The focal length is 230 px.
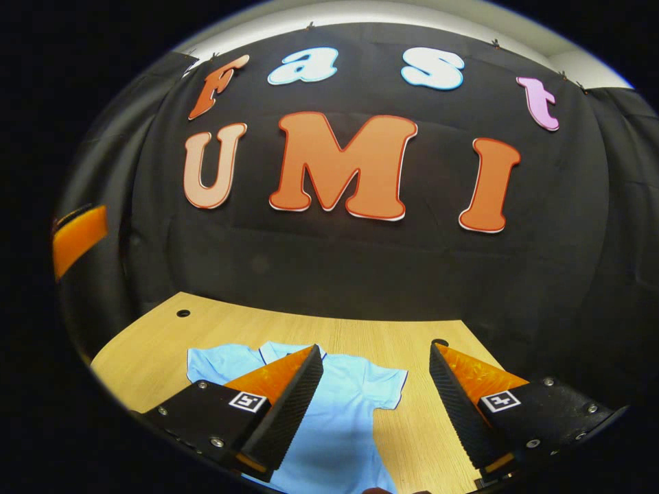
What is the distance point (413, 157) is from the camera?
477mm

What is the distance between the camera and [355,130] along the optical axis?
0.482 metres

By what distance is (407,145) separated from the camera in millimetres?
470

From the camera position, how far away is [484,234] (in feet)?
1.644

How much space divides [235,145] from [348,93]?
0.354m

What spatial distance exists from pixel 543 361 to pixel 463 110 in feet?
3.246

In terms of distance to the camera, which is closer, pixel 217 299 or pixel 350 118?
pixel 350 118

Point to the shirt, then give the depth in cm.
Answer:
[338, 412], 28.1 cm

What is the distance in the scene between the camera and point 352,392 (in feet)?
1.102

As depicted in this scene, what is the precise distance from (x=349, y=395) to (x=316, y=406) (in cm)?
6.9

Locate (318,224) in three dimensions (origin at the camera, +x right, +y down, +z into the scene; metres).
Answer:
(-0.031, -0.067, 0.572)

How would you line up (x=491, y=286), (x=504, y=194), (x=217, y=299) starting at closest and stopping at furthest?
(x=504, y=194) < (x=491, y=286) < (x=217, y=299)

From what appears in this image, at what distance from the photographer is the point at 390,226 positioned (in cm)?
54.2

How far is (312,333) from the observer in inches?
22.59

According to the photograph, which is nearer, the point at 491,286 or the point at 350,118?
the point at 350,118

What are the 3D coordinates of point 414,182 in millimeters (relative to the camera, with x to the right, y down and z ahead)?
(203, -183, 496)

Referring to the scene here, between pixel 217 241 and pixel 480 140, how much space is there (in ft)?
2.754

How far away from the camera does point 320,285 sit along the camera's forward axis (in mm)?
630
